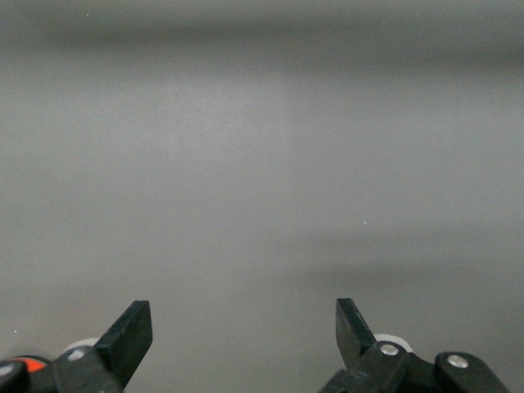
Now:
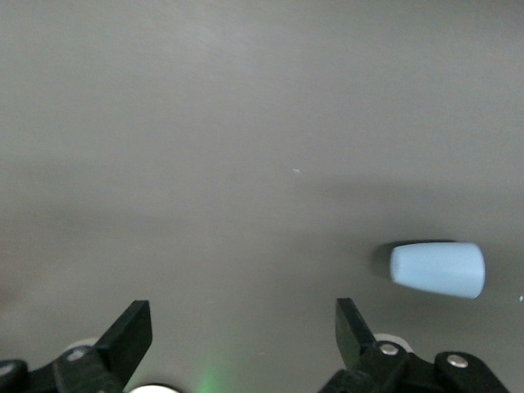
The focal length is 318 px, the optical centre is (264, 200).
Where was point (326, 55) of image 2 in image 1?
[376, 133]
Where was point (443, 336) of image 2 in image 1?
[508, 347]
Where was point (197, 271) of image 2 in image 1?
[287, 322]
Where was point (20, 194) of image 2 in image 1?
[123, 275]
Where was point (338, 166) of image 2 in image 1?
[397, 214]
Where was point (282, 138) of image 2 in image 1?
[350, 198]
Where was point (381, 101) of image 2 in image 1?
[422, 161]
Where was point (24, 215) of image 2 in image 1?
[126, 294]
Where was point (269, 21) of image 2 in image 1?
[331, 114]
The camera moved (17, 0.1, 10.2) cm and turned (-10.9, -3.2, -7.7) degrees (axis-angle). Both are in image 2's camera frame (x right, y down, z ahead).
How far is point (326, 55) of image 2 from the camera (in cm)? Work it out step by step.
Same point in image 1: (376, 133)
Lens distortion: small
With the camera's turn undone = (376, 133) rotated by (10.9, 3.2, 7.7) degrees = (416, 83)
Disparity in x = 416 - 326 = 90 px
Pixels from centre = 416 - 264 = 152 px
Depth = (focal length * move right - pixels from centre * move ahead) / disparity = (318 * 17 - 152 * 10.2) / 90 = (5406 - 1550.4) / 90 = 3855.6 / 90 = 42.8 cm
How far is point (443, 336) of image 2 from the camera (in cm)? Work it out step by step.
Same point in image 1: (508, 347)
Lens distortion: small
With the camera's turn undone = (508, 347) rotated by (10.9, 3.2, 7.7) degrees = (500, 314)
Disparity in x = 500 - 443 = 57 px
Pixels from centre = 500 - 264 = 236 px
Depth = (focal length * move right - pixels from centre * move ahead) / disparity = (318 * 17 - 236 * 10.2) / 57 = (5406 - 2407.2) / 57 = 2998.8 / 57 = 52.6 cm
